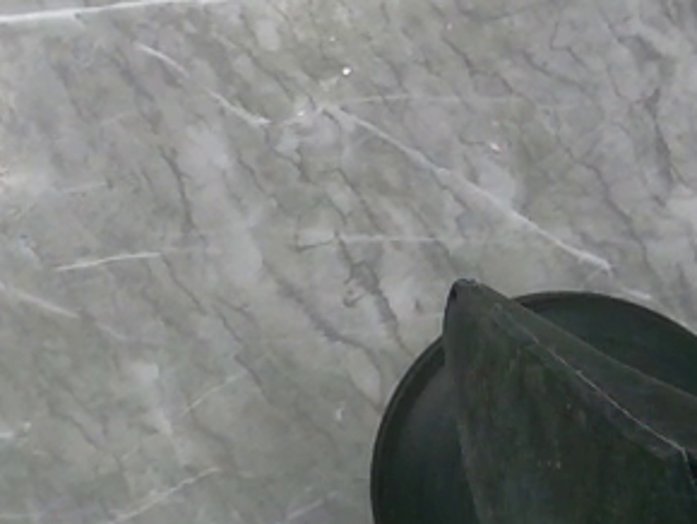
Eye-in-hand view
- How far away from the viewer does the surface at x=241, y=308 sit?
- 277 millimetres
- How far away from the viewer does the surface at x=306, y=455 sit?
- 279 millimetres
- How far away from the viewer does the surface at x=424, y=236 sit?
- 280 millimetres
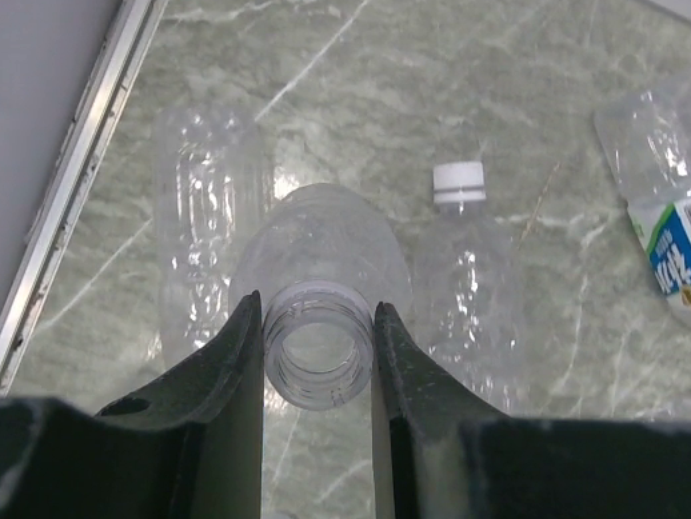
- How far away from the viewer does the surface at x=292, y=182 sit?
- 347 millimetres
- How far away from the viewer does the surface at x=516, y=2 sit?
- 339 millimetres
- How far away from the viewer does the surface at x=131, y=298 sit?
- 351 millimetres
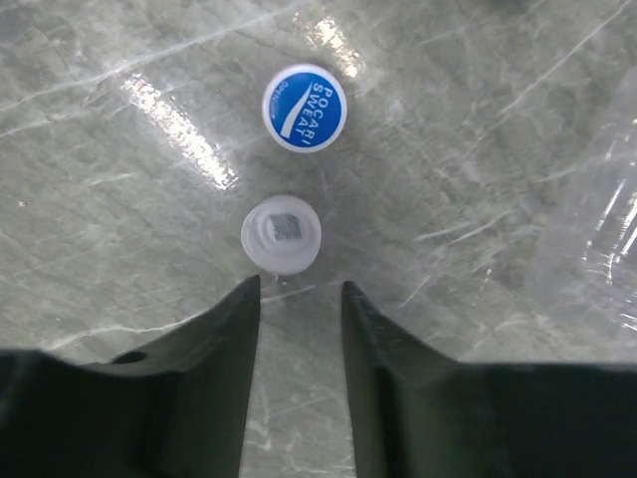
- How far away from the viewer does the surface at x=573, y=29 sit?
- 140 millimetres
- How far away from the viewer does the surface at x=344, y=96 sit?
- 145 millimetres
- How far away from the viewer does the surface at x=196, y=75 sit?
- 139 millimetres
